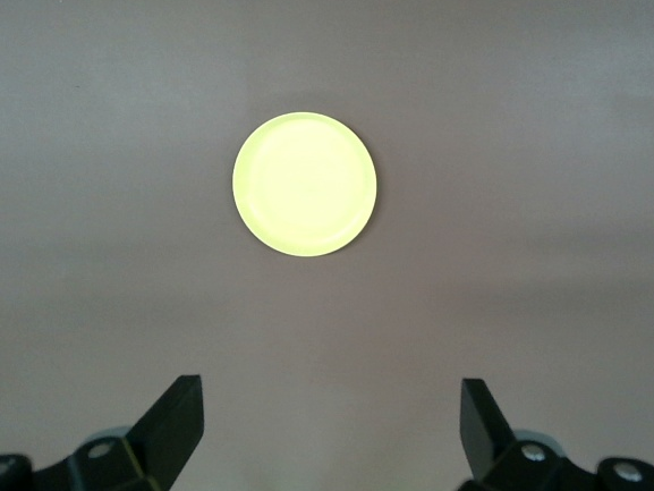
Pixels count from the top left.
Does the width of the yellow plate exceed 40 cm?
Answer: no
